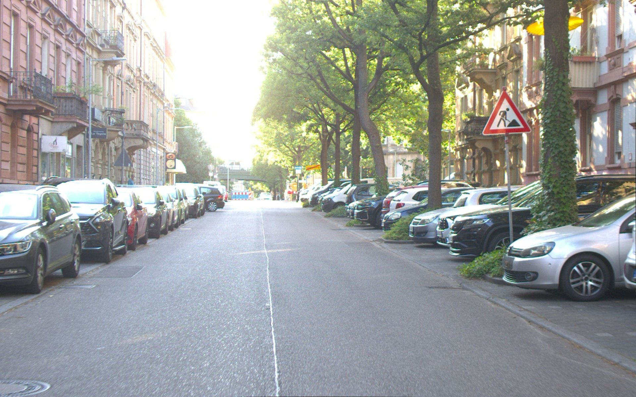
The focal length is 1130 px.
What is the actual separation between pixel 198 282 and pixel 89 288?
1663 mm

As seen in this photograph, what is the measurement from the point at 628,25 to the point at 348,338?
95.6ft

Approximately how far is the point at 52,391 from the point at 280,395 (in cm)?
169

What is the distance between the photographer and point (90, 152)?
53360mm

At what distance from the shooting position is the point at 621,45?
37.7 meters

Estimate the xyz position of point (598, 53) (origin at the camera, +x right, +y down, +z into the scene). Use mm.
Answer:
(9598, -4787, 38622)

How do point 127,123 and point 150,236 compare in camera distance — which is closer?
point 150,236

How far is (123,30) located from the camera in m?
64.1

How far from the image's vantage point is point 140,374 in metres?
8.84

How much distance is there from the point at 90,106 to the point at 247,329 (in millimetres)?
36295

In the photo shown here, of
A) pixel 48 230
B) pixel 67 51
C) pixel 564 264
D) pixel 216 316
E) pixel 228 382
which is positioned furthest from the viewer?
pixel 67 51

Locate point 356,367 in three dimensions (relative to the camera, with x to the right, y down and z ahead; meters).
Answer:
(0.33, 1.40, 9.23)

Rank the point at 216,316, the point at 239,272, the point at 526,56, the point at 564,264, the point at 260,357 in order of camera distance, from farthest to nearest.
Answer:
the point at 526,56 → the point at 239,272 → the point at 564,264 → the point at 216,316 → the point at 260,357

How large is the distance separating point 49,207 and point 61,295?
58.3 inches

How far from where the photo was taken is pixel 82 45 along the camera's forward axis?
5037 cm

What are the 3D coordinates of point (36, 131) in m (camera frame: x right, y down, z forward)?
(-9.99, -2.24, 40.62)

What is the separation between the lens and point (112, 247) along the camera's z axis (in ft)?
70.7

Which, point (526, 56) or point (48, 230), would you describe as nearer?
point (48, 230)

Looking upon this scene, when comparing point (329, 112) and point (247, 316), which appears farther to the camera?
point (329, 112)

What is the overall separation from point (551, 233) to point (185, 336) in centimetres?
647

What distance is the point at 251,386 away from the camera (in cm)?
822

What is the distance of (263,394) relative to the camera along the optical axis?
8.01 m

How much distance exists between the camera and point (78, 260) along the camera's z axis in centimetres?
1782
